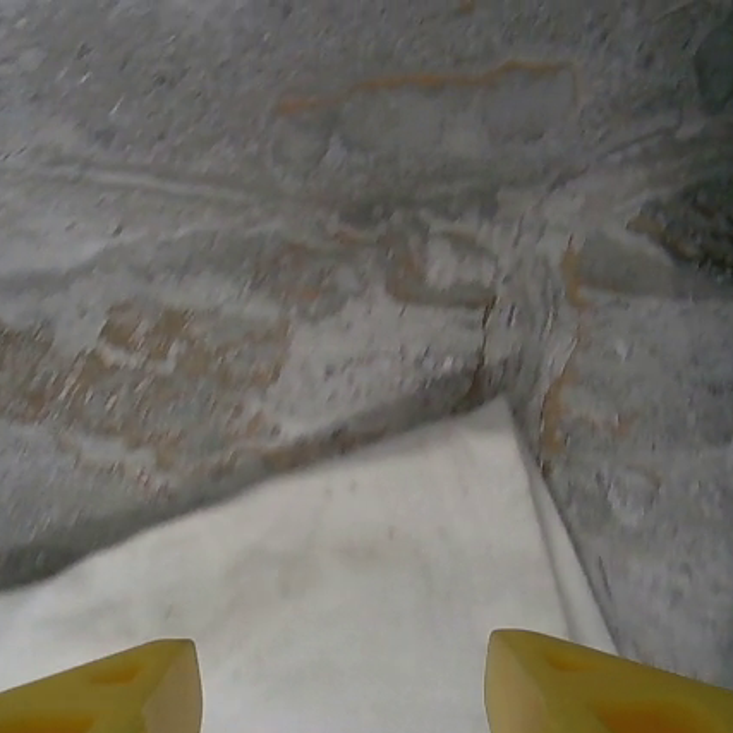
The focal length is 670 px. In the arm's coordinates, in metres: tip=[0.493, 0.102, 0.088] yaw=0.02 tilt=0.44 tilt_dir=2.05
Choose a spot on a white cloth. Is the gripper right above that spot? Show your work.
White cloth: pixel (342, 593)
Spot straight below the gripper: (401, 544)
Error right in the image ≈ -0.015 m
Error up in the image ≈ -0.014 m
Image right, in the arm's axes = (cos(yaw), sin(yaw)) = (cos(0.02), sin(0.02)) = (1.000, 0.020)
Image up, in the arm's axes = (-sin(yaw), cos(yaw)) = (-0.020, 1.000)
Move = error right * image right + error up * image up = -0.015 * (1.000, 0.020) + (-0.014) * (-0.020, 1.000) = (-0.015, -0.014) m
New position = tip + move = (0.493, 0.102) + (-0.015, -0.014) = (0.478, 0.088) m
Length of the move = sqrt((-0.015)^2 + (-0.014)^2) = 0.021 m
Lined up (within 0.02 m)? 0.021 >= 0.02, so no
